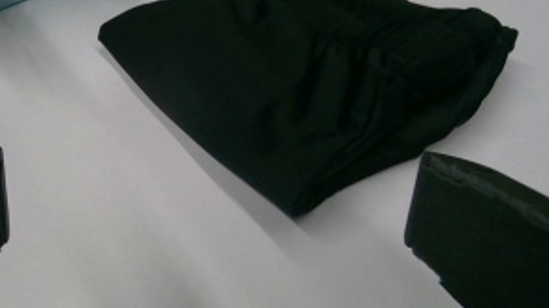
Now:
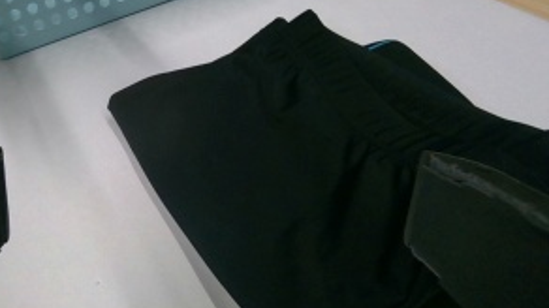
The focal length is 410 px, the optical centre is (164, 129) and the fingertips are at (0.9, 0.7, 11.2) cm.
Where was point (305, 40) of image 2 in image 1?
out of view
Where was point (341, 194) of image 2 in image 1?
[308, 79]
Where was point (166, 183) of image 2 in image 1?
[155, 88]
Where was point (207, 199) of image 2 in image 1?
[194, 94]
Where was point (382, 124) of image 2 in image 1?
[339, 25]
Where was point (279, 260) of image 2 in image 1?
[258, 128]
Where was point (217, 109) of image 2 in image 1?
[197, 28]
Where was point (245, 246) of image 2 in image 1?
[229, 123]
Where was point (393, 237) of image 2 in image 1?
[351, 96]
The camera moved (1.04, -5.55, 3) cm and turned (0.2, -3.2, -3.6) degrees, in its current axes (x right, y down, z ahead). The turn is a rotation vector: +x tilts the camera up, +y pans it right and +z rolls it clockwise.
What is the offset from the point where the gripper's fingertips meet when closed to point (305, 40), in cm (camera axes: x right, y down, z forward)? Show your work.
Same point in image 1: out of view, so can't triangulate
Depth ≈ 26.6 cm
Right of the camera = (x - centre x) × depth / focal length = (305 - 164) × 26.6 / 410 = 9.1 cm
Down from the camera = (y - centre y) × depth / focal length = (40 - 129) × 26.6 / 410 = -5.8 cm
Offset = (right, down, depth) - fingertips = (9.1, -5.8, 26.6) - (0.9, 0.7, 11.2) = (8.2, -6.5, 15.4) cm
Between the fingers? no
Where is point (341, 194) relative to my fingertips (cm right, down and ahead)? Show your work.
Same point in image 1: (308, 79)
Lens distortion: small
With the camera's turn undone = (308, 79) rotated by (-0.2, 3.2, 3.6) degrees = (337, 89)
Disparity in y = 89 - 194 = -105 px
Pixels from centre = 89 - 129 = -40 px
Depth = (focal length × move down - pixels from centre × move ahead) / disparity = (410 × (-5.55) - (-40) × 3) / (-105) = (-2275.5 - (-120)) / (-105) = -2155.5 / (-105) = 20.5 cm
Right of the camera = (x - centre x) × depth / focal length = (341 - 164) × 20.5 / 410 = 8.8 cm
Down from the camera = (y - centre y) × depth / focal length = (194 - 129) × 20.5 / 410 = 3.2 cm
Offset = (right, down, depth) - fingertips = (8.8, 3.2, 20.5) - (0.9, 0.7, 11.2) = (7.9, 2.5, 9.3) cm
Between the fingers? no
